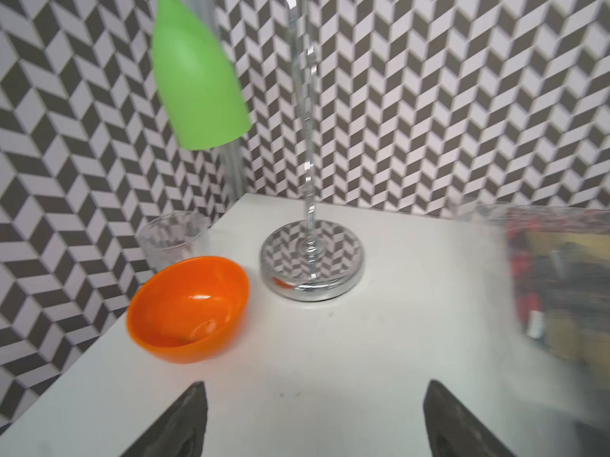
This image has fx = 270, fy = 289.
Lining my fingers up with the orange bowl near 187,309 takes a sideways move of thirteen centimetres to the left.
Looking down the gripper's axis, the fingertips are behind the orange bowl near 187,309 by twenty centimetres.
